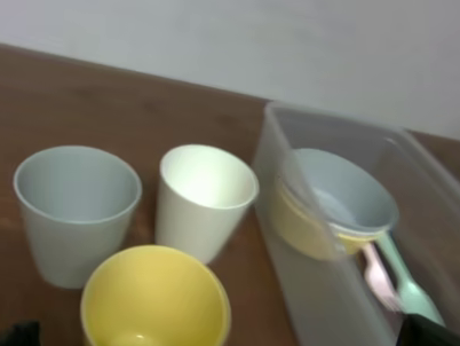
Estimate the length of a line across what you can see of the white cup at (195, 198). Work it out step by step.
True size ~ 6.5 cm
Opposite edges: (160, 184), (241, 218)
Size in pixels = sqrt((241 - 160)**2 + (218 - 184)**2) = 88 px
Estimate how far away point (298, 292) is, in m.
0.31
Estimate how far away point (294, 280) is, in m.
0.32
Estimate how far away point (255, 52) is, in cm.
56.7
